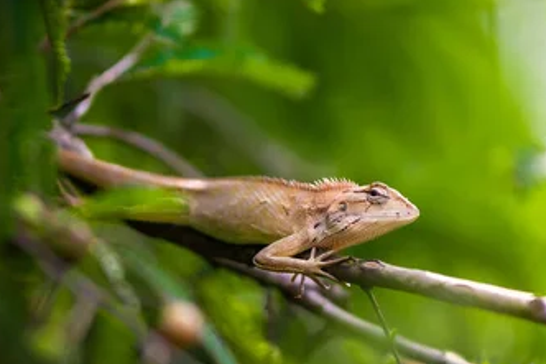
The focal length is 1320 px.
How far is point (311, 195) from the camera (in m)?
0.417
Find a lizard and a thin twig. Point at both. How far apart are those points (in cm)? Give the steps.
Lizard: pixel (265, 211), depth ≈ 42.6 cm
Thin twig: pixel (541, 317), depth ≈ 33.3 cm
Difference across the image ≈ 8.5 cm
Depth difference = 42.6 - 33.3 = 9.3 cm
Straight-line distance = sqrt(difference across the image^2 + depth difference^2) = sqrt(8.5^2 + 9.3^2) = 12.6 cm
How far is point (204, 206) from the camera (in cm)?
44.3
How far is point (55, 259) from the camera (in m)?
0.469
